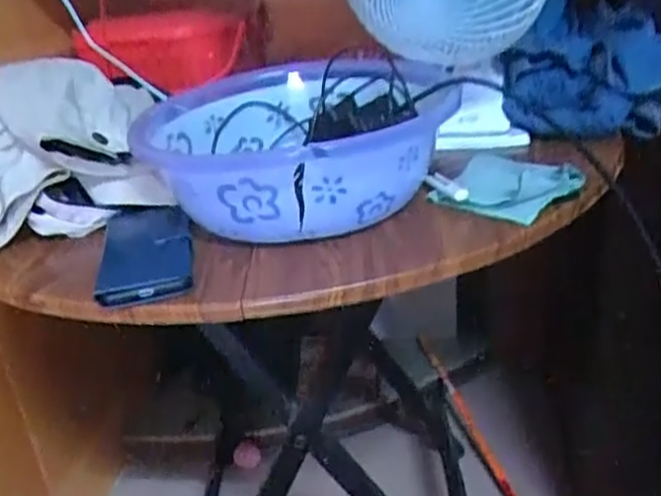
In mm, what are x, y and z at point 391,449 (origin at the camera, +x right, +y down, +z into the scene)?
(120, 396, 1389)

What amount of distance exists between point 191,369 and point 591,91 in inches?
34.94

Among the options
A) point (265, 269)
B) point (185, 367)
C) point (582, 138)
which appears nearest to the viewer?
point (265, 269)

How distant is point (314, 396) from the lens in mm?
1400

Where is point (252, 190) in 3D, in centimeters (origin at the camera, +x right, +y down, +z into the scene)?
(-6.1, -4.5, 54.6)

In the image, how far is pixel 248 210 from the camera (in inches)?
22.19

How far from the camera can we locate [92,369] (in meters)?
1.268

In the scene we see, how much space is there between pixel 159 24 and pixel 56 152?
1.653 ft

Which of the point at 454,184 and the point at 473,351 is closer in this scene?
the point at 454,184

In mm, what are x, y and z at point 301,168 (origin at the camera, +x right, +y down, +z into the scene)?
(-22, -60, 525)

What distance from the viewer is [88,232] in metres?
0.665

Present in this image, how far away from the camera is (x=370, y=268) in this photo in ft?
1.954

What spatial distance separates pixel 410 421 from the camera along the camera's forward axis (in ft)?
4.830

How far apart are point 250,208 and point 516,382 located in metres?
0.783

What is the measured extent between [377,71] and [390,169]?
21.1 centimetres

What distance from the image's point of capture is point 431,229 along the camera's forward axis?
25.19 inches

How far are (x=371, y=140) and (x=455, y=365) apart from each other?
1018 mm

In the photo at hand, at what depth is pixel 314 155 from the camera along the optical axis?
51.8cm

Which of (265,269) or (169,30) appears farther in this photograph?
(169,30)

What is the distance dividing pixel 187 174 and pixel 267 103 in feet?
0.808

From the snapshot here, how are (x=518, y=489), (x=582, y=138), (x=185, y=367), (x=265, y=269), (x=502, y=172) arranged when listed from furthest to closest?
(x=185, y=367) > (x=518, y=489) > (x=582, y=138) > (x=502, y=172) > (x=265, y=269)

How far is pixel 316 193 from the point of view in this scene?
0.552 metres

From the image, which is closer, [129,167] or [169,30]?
[129,167]
